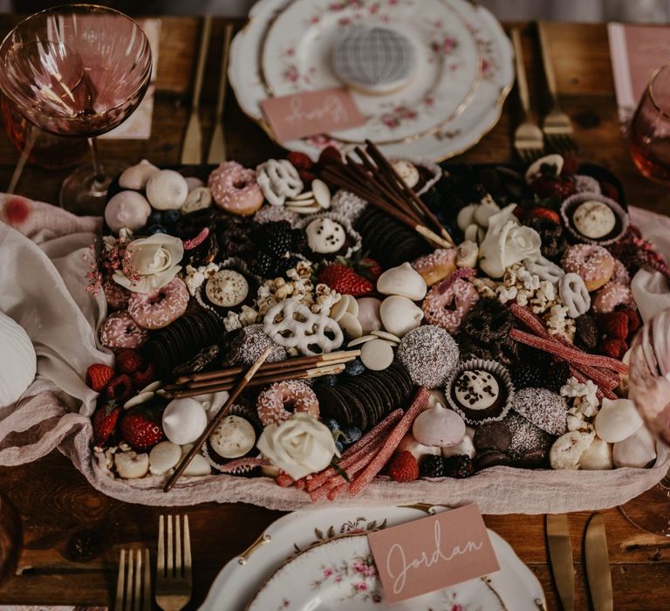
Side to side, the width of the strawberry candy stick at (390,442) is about one centimetre.
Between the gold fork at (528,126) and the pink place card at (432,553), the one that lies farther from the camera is the gold fork.
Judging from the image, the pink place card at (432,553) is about eight centimetres long.
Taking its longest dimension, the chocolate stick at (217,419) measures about thirteen centimetres.
